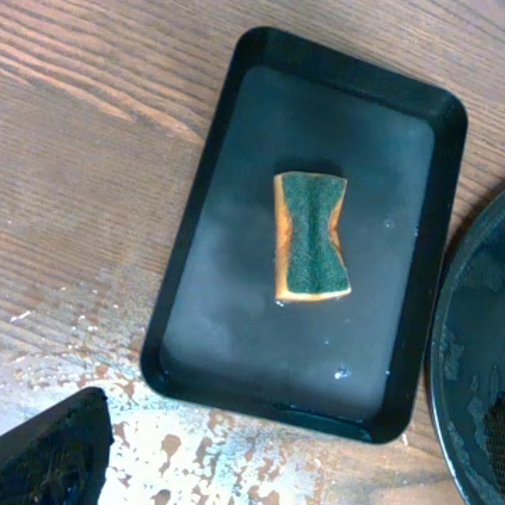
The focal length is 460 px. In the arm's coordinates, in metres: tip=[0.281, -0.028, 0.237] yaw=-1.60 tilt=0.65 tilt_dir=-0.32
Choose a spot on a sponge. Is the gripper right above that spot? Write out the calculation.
Sponge: at (310, 267)
Where the gripper would land: (225, 353)
Error right in the picture ≈ 0.055 m
Error up in the picture ≈ 0.061 m
Picture right, in the arm's axes = (cos(yaw), sin(yaw)) = (cos(-1.60), sin(-1.60)) = (-0.029, -1.000)
Picture up, in the arm's axes = (-sin(yaw), cos(yaw)) = (1.000, -0.029)
Move = error right × picture right + error up × picture up = 0.055 × (-0.029, -1.000) + 0.061 × (1.000, -0.029) = (0.059, -0.057) m
Goal = tip + move = (0.281, -0.028) + (0.059, -0.057) = (0.340, -0.085) m
Length of the move = √(0.059² + (-0.057)²) = 0.082 m
Lined up (within 0.02 m)? 0.082 ≥ 0.02, so no
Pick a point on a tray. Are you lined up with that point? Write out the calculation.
Tray: at (310, 365)
Where the gripper would land: (225, 353)
Error right in the picture ≈ 0.063 m
Error up in the picture ≈ -0.009 m
Picture right, in the arm's axes = (cos(yaw), sin(yaw)) = (cos(-1.60), sin(-1.60)) = (-0.029, -1.000)
Picture up, in the arm's axes = (-sin(yaw), cos(yaw)) = (1.000, -0.029)
Move = error right × picture right + error up × picture up = 0.063 × (-0.029, -1.000) + (-0.009) × (1.000, -0.029) = (-0.011, -0.063) m
Goal = tip + move = (0.281, -0.028) + (-0.011, -0.063) = (0.270, -0.091) m
Length of the move = √((-0.011)² + (-0.063)²) = 0.064 m
Lined up (within 0.02 m)? 0.064 ≥ 0.02, so no
